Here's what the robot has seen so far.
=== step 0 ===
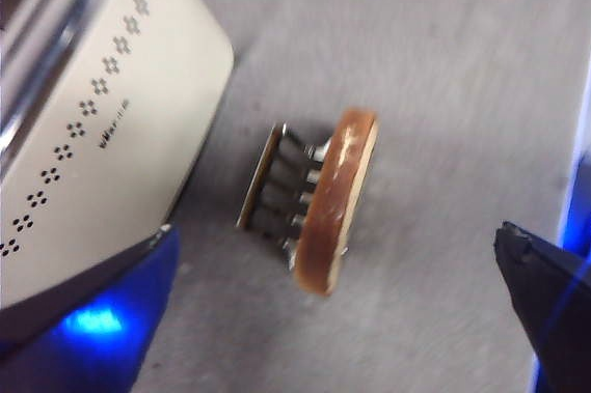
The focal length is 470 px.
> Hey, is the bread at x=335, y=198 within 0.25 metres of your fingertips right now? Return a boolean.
True
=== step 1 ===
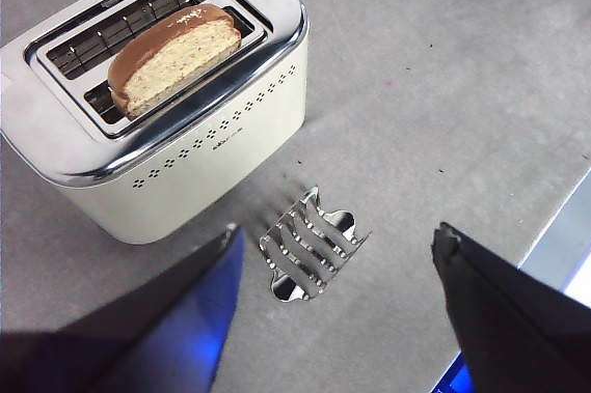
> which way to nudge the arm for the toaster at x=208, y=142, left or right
left
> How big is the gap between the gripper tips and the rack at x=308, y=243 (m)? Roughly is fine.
0.38
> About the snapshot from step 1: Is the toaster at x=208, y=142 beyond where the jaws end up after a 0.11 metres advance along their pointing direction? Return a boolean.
True
